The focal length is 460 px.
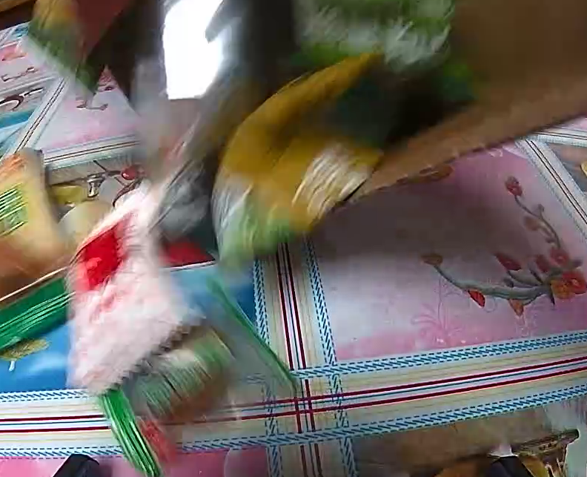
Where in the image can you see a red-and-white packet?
[120,296]

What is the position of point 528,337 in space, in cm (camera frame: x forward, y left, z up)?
(13.8, -8.0, -3.1)

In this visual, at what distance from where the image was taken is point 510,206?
7.45 inches

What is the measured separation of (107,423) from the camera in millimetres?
115

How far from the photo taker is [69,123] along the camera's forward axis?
0.25 m

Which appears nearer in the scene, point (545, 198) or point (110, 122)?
point (545, 198)

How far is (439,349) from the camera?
0.442 feet

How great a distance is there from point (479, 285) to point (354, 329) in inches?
2.01

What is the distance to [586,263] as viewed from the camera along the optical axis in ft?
0.54

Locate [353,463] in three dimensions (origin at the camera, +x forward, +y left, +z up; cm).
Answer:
(10.8, -1.6, -5.8)

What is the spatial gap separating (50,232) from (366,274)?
123 mm

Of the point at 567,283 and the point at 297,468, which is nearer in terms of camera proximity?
the point at 297,468

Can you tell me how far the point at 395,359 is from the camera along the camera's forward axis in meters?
0.13

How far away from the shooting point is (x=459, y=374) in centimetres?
12.8

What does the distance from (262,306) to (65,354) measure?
68 mm

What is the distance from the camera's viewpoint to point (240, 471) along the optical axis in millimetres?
106

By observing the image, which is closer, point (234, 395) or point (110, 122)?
point (234, 395)

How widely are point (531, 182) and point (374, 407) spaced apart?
0.15 meters
